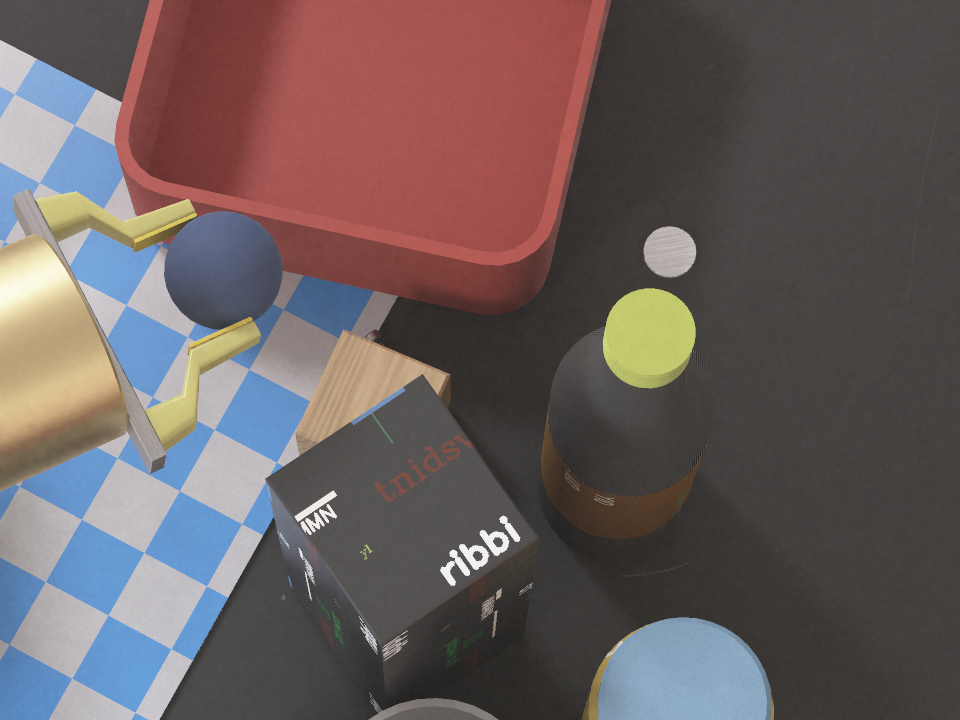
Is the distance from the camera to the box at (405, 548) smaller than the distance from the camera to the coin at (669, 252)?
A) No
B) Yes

B)

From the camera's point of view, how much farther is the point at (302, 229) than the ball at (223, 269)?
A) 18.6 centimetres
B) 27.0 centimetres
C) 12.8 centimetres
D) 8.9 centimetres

A)

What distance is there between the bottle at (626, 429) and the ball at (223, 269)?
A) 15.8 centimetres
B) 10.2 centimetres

A)

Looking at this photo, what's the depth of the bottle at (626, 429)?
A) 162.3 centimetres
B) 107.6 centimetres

B)

